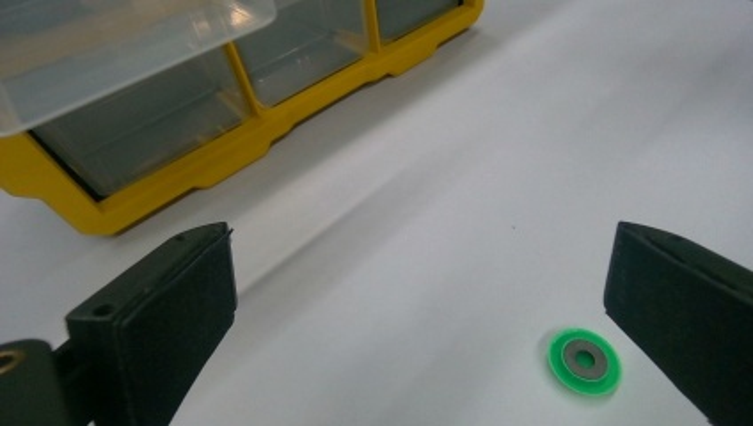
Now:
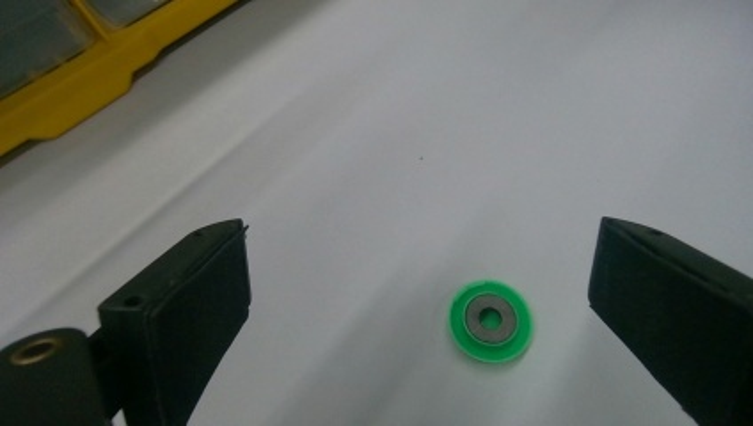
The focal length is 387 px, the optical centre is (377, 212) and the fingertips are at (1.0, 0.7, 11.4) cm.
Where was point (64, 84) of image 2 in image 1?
[225, 148]
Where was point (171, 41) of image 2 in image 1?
[302, 118]
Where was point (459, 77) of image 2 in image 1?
[542, 161]
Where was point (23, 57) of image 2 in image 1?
[194, 126]
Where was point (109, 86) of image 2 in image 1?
[254, 150]
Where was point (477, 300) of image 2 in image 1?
[572, 343]
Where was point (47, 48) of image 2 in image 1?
[212, 120]
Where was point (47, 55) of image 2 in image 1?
[212, 126]
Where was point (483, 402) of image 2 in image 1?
out of view
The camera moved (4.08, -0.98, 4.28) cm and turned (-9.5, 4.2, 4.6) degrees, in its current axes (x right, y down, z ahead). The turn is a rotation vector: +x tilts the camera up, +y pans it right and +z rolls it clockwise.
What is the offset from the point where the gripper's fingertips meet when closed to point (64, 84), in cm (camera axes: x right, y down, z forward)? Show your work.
In image 1: (225, 148)
Lens distortion: small
Without the rotation = (225, 148) rotated by (9.5, -4.2, -4.6) degrees = (176, 91)
Shift in x = 176 − 64 = 112 px
Pixels from centre = 176 − 377 = -201 px
Depth = (focal length × move right − pixels from centre × move ahead) / shift = (387 × 4.08 − (-201) × 4.28) / 112 = (1578.96 − (-860.28)) / 112 = 2439.24 / 112 = 21.8 cm
Right of the camera ≈ -17.8 cm
Down from the camera ≈ -7.3 cm
From the fingertips = (right, down, depth) − fingertips = (-17.8, -7.3, 21.8) − (1.0, 0.7, 11.4) = (-18.8, -8.0, 10.4) cm
Is that point where the fingertips would close? no
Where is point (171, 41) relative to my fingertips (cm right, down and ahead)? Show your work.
In image 1: (302, 118)
Lens distortion: small
Without the rotation = (302, 118) rotated by (9.5, -4.2, -4.6) degrees = (256, 52)
Shift in x = 256 − 171 = 85 px
Pixels from centre = 256 − 377 = -121 px
Depth = (focal length × move right − pixels from centre × move ahead) / shift = (387 × 4.08 − (-121) × 4.28) / 85 = (1578.96 − (-517.88)) / 85 = 2096.84 / 85 = 24.7 cm
Right of the camera ≈ -13.3 cm
Down from the camera ≈ -11.1 cm
From the fingertips = (right, down, depth) − fingertips = (-13.3, -11.1, 24.7) − (1.0, 0.7, 11.4) = (-14.3, -11.8, 13.3) cm
Is that point where the fingertips would close? no
